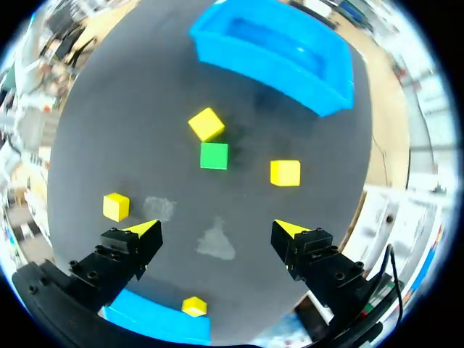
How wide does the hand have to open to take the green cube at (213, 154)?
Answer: 0.030 metres
